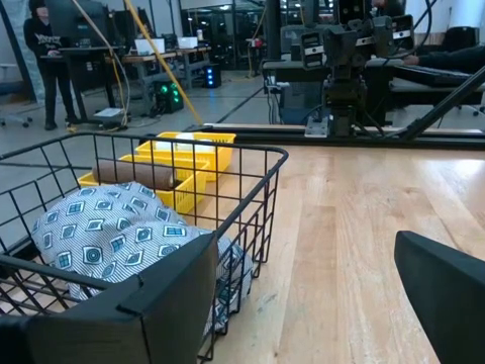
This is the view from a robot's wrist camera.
> hmm, the brown gauze roll... left of my hand or right? Answer in a sentence.
For the brown gauze roll, it's left.
> how far do the fingers have to go forward to get to the yellow basket at pixel (184, 190)
Tell me briefly.
330 mm more.
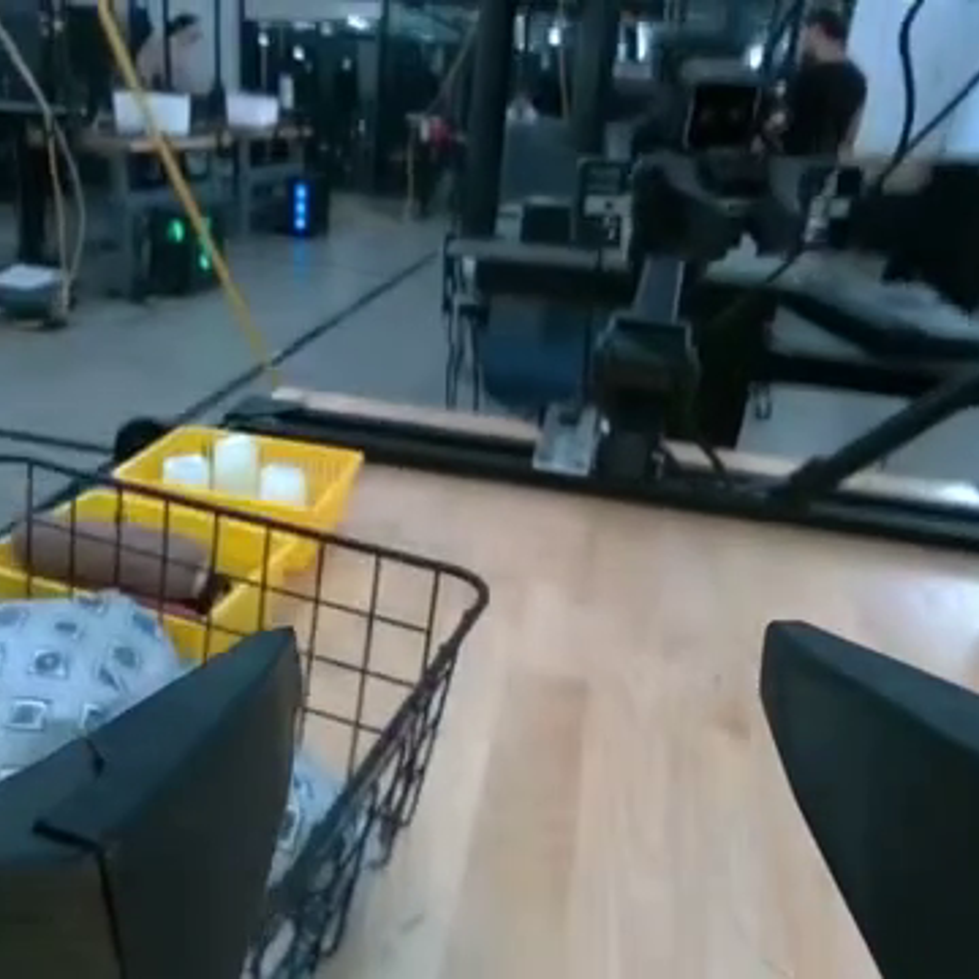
> hmm, the brown gauze roll... left of my hand or right? Answer in a sentence.
For the brown gauze roll, it's left.
> how far do the fingers have to go forward to get to the brown gauze roll
Tell me briefly.
370 mm more.
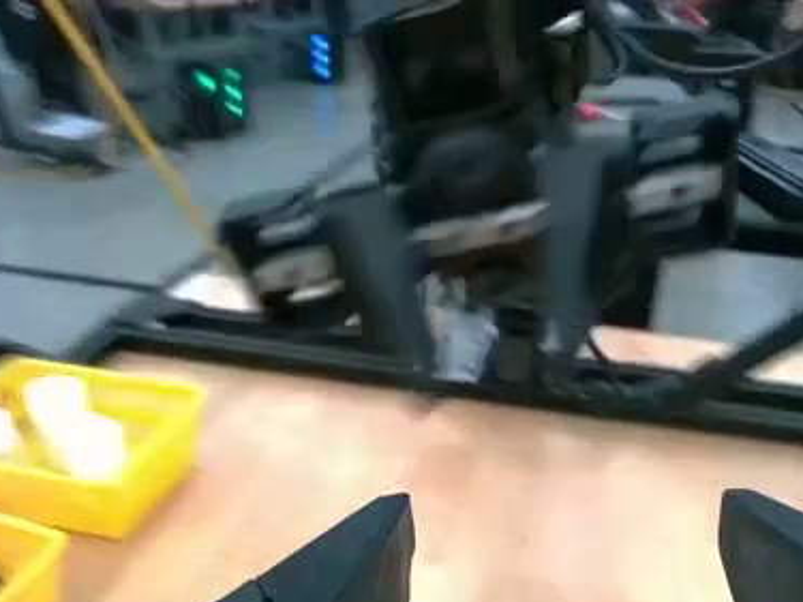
> hmm, the yellow basket at pixel (97, 506)... left of my hand or right? Answer in a sentence.
For the yellow basket at pixel (97, 506), it's left.
> how far do the fingers have to go forward to get to the yellow basket at pixel (97, 506)
Tell me briefly.
276 mm more.
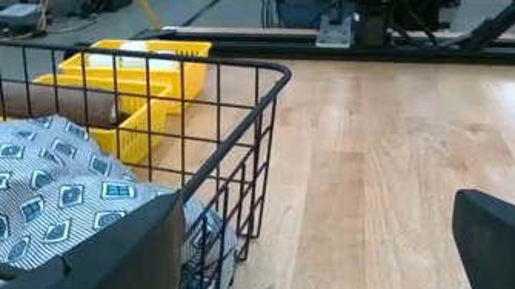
> hmm, the yellow basket at pixel (132, 140)... left of my hand or right? Answer in a sentence.
For the yellow basket at pixel (132, 140), it's left.
> how far do the fingers have to go forward to get to the yellow basket at pixel (132, 140)
Tell me briefly.
332 mm more.
